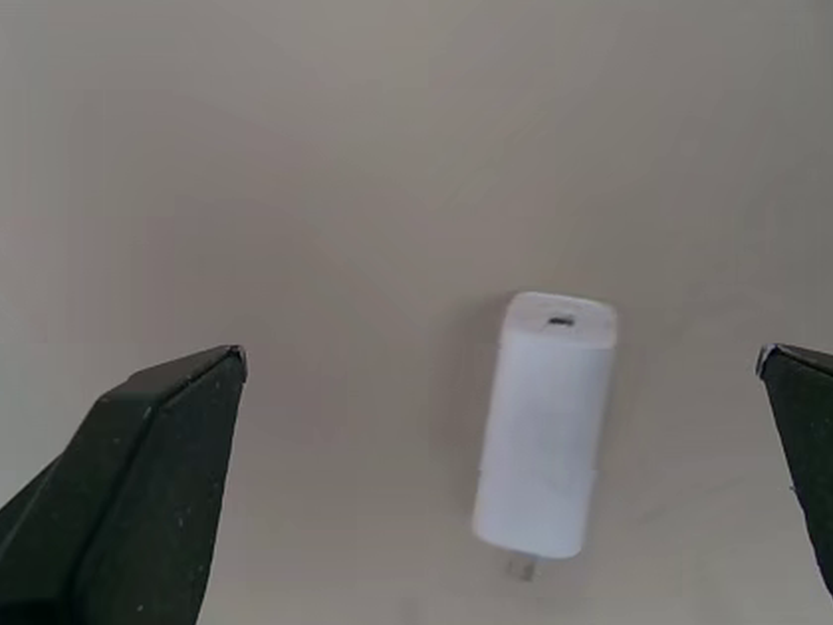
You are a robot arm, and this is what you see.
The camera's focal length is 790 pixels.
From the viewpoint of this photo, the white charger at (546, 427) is 6 inches away.
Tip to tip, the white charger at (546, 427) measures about 2 inches.
